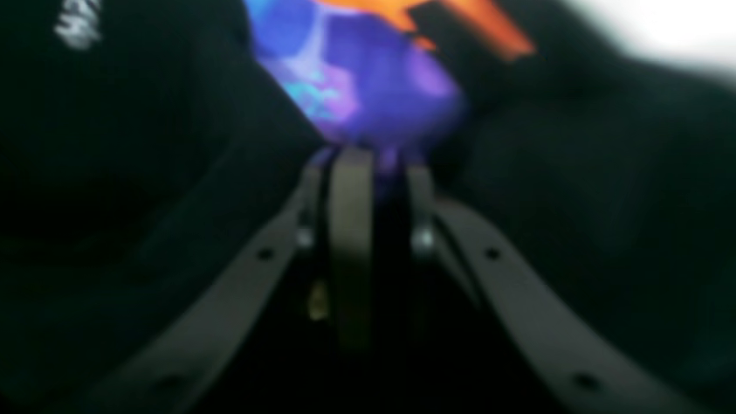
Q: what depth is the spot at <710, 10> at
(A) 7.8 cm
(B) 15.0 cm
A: (B) 15.0 cm
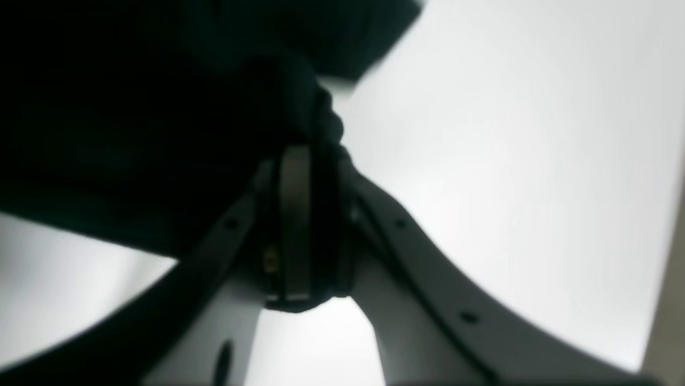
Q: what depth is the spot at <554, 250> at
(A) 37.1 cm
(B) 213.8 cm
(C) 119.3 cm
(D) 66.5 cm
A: (A) 37.1 cm
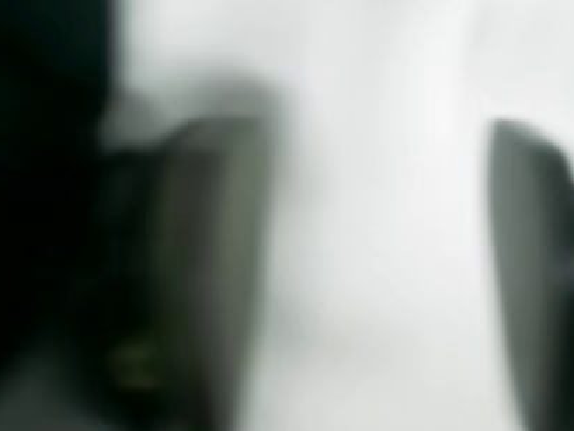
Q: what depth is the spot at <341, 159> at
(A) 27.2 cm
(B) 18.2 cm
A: (B) 18.2 cm
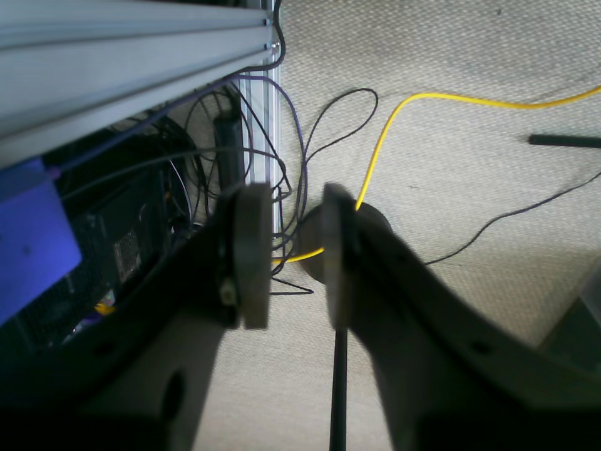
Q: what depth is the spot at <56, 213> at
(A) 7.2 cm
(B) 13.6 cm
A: (B) 13.6 cm
